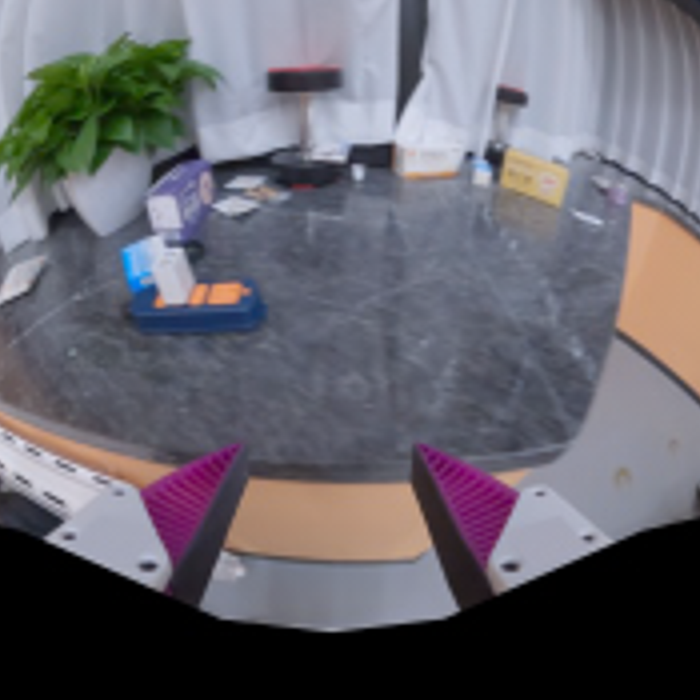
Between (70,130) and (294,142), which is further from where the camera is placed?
(294,142)

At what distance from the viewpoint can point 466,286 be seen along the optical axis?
476mm

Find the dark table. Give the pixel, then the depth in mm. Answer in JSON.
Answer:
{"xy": [366, 330], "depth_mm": 409}

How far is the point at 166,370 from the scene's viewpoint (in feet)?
1.16

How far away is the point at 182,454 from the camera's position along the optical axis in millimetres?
292

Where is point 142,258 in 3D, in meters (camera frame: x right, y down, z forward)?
(-0.319, -0.135, 0.455)

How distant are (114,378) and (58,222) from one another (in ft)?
2.19

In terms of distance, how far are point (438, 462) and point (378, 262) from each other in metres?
0.41

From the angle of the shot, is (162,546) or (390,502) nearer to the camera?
(162,546)

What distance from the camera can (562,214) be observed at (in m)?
0.70

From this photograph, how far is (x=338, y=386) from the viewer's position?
35.4 centimetres

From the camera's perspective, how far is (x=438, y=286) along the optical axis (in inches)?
18.57

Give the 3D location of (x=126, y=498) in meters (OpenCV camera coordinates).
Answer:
(-0.072, 0.051, 0.090)

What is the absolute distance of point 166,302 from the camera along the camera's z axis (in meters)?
0.37

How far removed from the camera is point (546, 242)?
59.1cm

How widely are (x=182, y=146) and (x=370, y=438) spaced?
0.84 m

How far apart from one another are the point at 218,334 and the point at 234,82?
0.59 m

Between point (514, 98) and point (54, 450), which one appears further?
point (514, 98)
